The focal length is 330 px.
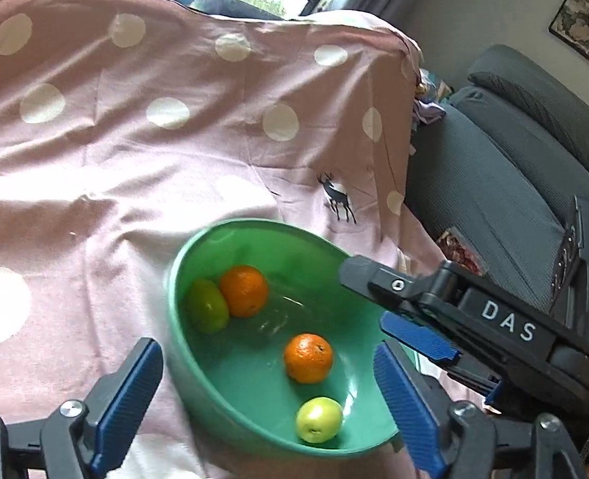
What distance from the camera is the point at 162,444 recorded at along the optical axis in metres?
0.153

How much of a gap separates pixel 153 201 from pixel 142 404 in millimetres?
292

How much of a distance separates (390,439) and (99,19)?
2.117 feet

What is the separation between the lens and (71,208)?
0.792 feet

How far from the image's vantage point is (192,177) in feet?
1.342

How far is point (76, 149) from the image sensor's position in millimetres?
329

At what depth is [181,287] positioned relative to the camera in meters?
0.230

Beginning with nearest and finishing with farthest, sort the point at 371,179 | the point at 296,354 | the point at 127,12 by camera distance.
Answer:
the point at 296,354, the point at 127,12, the point at 371,179

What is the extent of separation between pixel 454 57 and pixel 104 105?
47.60 inches

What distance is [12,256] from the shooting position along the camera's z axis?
198mm

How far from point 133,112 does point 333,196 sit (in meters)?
0.354

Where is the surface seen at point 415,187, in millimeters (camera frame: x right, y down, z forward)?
(285, -123, 721)

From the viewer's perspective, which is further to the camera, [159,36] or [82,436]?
[159,36]

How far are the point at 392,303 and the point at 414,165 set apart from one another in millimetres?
686

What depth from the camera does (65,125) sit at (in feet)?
1.074

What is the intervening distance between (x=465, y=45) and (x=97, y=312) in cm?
137.9

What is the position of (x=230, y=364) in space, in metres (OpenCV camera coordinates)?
(-0.051, 0.101, 0.246)

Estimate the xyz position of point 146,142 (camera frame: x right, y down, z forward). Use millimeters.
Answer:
(-205, -139, 409)

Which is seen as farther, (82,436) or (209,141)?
(209,141)

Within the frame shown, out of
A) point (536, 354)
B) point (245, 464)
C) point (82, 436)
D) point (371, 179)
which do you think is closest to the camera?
point (82, 436)

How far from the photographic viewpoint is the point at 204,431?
0.181 m

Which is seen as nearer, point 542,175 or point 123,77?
point 123,77

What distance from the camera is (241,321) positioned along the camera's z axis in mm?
284
